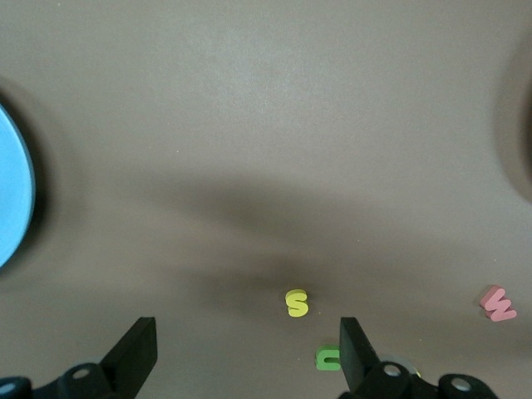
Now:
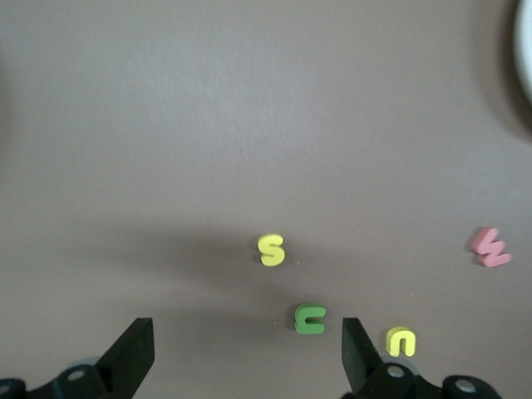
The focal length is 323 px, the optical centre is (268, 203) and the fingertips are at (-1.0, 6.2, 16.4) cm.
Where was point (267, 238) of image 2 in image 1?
[294, 295]
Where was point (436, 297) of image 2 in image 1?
[443, 343]
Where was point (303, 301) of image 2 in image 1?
[323, 343]
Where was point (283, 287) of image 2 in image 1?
[305, 332]
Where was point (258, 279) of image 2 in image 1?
[284, 325]
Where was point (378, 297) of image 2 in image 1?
[389, 341]
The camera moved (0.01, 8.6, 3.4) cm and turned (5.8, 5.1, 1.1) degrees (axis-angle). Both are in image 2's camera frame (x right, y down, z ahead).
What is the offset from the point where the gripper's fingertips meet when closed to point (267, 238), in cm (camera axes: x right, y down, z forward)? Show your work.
In image 1: (294, 295)
Lens distortion: small
With the camera's turn undone = (294, 295) rotated by (-5.8, -5.1, -1.1) degrees = (268, 331)
Disparity in y = 331 - 238 = 93 px
Pixels from centre = 331 - 203 = 128 px
Depth = (focal length × move down - pixels from centre × move ahead) / disparity = (323 × 8.6 - 128 × 3.4) / 93 = (2777.8 - 435.2) / 93 = 2342.6 / 93 = 25.2 cm
Right of the camera = (x - centre x) × depth / focal length = (267 - 268) × 25.2 / 323 = -0.1 cm
Down from the camera = (y - centre y) × depth / focal length = (238 - 203) × 25.2 / 323 = 2.7 cm
Offset = (right, down, depth) - fingertips = (-0.1, 2.7, 25.2) - (-1.0, 6.2, 16.4) = (0.9, -3.5, 8.8) cm
Would closing now pinch that exact spot? no
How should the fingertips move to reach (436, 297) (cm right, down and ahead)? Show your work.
In image 1: (443, 343)
Lens distortion: small
With the camera's turn undone = (443, 343) rotated by (-5.8, -5.1, -1.1) degrees = (418, 373)
Disparity in y = 373 - 297 = 76 px
Pixels from centre = 373 - 203 = 170 px
Depth = (focal length × move down - pixels from centre × move ahead) / disparity = (323 × 8.6 - 170 × 3.4) / 76 = (2777.8 - 578) / 76 = 2199.8 / 76 = 28.9 cm
Right of the camera ≈ 15.2 cm
Down from the camera ≈ 8.5 cm
Offset = (right, down, depth) - fingertips = (15.2, 8.5, 28.9) - (-1.0, 6.2, 16.4) = (16.2, 2.3, 12.5) cm
Would closing now pinch that exact spot? no
